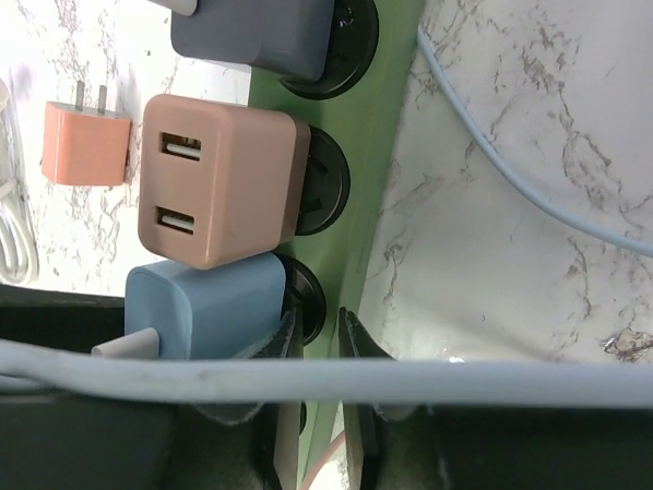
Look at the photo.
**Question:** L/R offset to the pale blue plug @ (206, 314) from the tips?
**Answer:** Should be 1.2 in to the left.

